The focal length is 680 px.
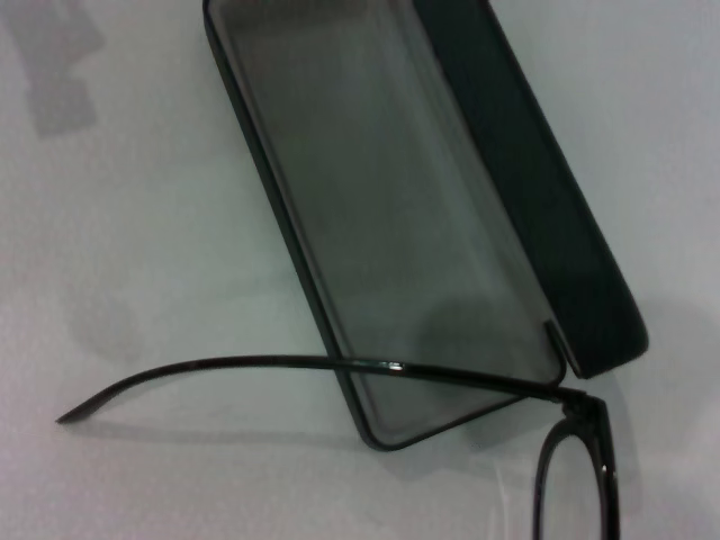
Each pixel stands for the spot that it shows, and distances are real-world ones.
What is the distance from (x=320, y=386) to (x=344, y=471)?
0.091ft

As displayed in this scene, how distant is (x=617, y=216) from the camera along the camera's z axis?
0.258 metres

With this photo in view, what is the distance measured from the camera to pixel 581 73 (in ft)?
0.887

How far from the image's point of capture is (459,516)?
220 mm

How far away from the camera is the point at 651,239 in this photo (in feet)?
0.848

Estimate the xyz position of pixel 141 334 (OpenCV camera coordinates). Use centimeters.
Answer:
(-7.0, 1.9, 21.1)

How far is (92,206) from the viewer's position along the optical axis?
0.709 feet

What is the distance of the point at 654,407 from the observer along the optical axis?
243 mm

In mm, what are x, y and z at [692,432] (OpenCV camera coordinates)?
(115, 57, 243)

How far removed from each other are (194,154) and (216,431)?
0.296ft

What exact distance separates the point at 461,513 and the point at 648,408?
0.078 metres

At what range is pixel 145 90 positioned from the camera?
228mm

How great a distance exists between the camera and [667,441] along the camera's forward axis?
0.789 ft

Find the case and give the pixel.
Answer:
[394, 225]

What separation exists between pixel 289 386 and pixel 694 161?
0.594ft
